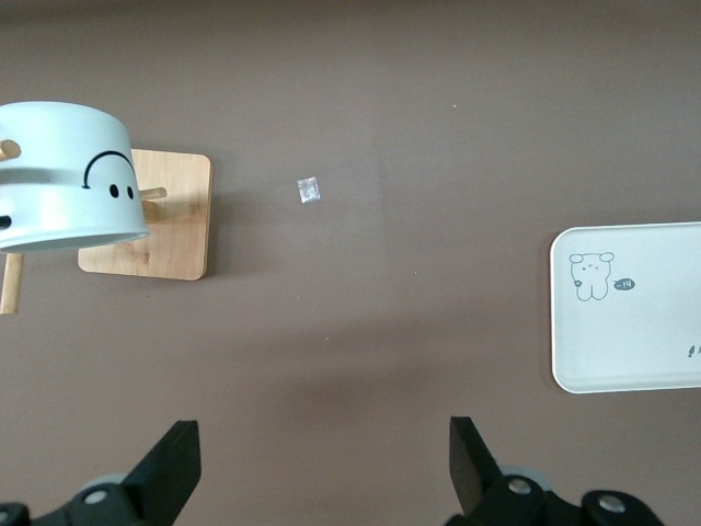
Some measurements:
Straight-line range from the fingertips to the small scrap near x=311, y=189: 0.418 m.
